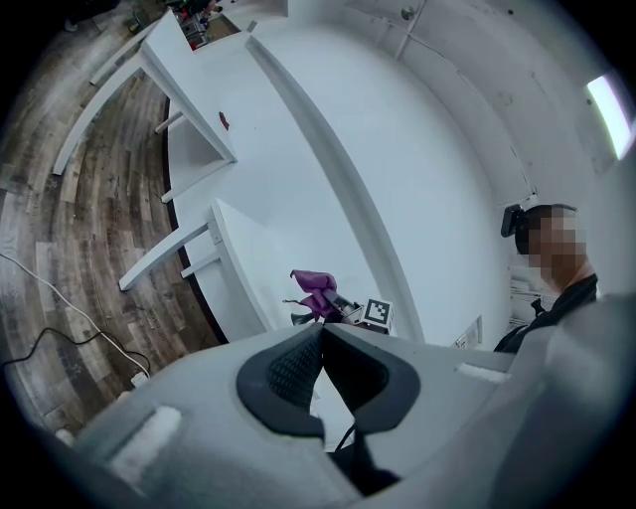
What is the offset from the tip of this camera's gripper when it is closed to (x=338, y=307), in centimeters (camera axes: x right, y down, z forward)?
(3.9, 9.4, 25.8)

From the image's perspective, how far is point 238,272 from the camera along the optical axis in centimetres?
40.8

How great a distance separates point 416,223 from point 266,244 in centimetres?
99.9

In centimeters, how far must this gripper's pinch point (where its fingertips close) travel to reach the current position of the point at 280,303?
54.8

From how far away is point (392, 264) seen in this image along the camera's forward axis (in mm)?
1011

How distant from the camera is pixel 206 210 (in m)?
0.419

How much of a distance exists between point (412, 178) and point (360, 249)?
66.6 centimetres

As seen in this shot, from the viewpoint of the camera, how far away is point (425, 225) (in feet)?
3.116

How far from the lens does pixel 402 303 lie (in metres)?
1.041

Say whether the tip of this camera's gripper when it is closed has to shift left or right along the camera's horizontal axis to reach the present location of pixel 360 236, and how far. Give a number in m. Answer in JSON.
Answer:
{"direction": "right", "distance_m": 0.278}

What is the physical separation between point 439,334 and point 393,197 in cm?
114.4

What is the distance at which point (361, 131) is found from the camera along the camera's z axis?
36.03 inches

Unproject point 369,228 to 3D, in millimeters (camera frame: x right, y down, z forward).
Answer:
(356, -157, 1052)

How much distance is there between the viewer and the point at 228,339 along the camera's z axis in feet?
3.039

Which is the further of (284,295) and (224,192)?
(224,192)

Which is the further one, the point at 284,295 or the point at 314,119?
the point at 314,119

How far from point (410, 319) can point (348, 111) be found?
1692mm

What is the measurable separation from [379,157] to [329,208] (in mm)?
511

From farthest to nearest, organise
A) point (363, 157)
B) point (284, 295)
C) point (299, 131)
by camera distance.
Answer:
1. point (299, 131)
2. point (363, 157)
3. point (284, 295)

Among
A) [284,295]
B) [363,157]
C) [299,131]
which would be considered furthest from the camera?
[299,131]

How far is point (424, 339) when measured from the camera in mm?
921

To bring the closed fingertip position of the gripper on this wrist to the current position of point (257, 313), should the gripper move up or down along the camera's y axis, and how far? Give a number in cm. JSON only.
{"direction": "down", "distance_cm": 13.6}

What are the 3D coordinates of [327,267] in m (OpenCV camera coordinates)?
(0.052, 0.122, 1.012)

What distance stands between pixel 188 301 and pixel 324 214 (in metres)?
1.141

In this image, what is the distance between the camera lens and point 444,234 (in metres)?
0.971

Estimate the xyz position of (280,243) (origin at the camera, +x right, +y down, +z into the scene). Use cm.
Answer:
(-26.0, -4.6, 98.5)

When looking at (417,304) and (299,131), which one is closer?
(417,304)
